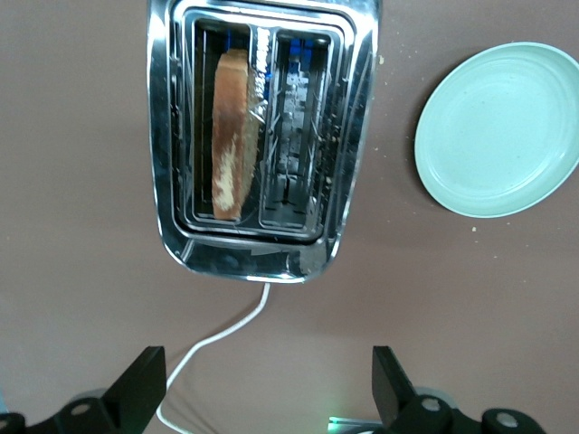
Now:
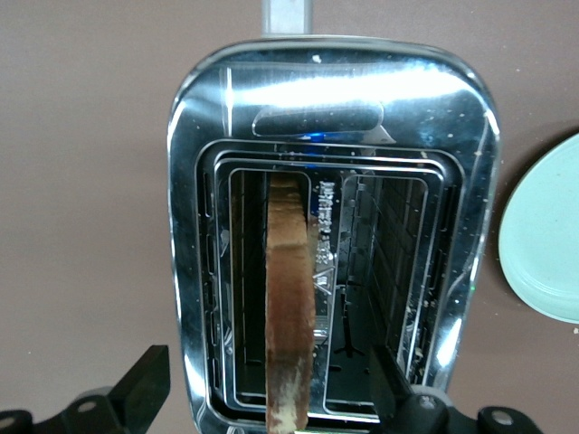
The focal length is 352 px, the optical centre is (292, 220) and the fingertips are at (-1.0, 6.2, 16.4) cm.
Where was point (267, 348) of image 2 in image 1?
[213, 128]
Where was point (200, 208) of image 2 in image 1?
[171, 50]
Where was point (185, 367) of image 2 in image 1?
[154, 184]
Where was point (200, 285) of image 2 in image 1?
[169, 113]
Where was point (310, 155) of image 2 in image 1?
[251, 12]
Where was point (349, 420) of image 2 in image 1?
[279, 234]
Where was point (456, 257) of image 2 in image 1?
[351, 96]
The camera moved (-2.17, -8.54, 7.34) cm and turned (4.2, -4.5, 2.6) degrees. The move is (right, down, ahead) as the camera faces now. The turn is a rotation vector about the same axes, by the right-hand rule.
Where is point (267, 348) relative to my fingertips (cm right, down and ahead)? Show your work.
Match in image 1: (213, 128)
Lens distortion: small
Without the rotation = (213, 128) rotated by (-4.2, 4.5, -2.6) degrees = (239, 159)
Parallax in y = 159 - 348 = -189 px
Pixels from centre = 159 - 220 = -61 px
Depth = (focal length · move down - pixels from centre · move ahead) / parallax = (352 · (-8.54) - (-61) · 7.34) / (-189) = (-3006.08 - (-447.74)) / (-189) = -2558.34 / (-189) = 13.5 cm
Right of the camera = (x - centre x) · depth / focal length = (267 - 292) · 13.5 / 352 = -1.0 cm
Down from the camera = (y - centre y) · depth / focal length = (348 - 220) · 13.5 / 352 = 4.9 cm
From the fingertips = (right, down, depth) - fingertips = (-1.0, 4.9, 13.5) - (-1.0, 6.2, 16.4) = (0.0, -1.3, -2.9) cm
Would the fingertips close on that exact spot? maybe
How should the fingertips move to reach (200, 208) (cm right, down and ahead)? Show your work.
Match in image 1: (171, 50)
Lens distortion: small
Without the rotation = (171, 50) rotated by (-4.2, 4.5, -2.6) degrees = (198, 89)
Parallax in y = 89 - 208 = -119 px
Pixels from centre = 89 - 220 = -131 px
Depth = (focal length · move down - pixels from centre · move ahead) / parallax = (352 · (-8.54) - (-131) · 7.34) / (-119) = (-3006.08 - (-961.54)) / (-119) = -2044.54 / (-119) = 17.2 cm
Right of the camera = (x - centre x) · depth / focal length = (200 - 292) · 17.2 / 352 = -4.5 cm
Down from the camera = (y - centre y) · depth / focal length = (208 - 220) · 17.2 / 352 = -0.6 cm
From the fingertips = (right, down, depth) - fingertips = (-4.5, -0.6, 17.2) - (-1.0, 6.2, 16.4) = (-3.5, -6.8, 0.8) cm
Would the fingertips close on that exact spot? no
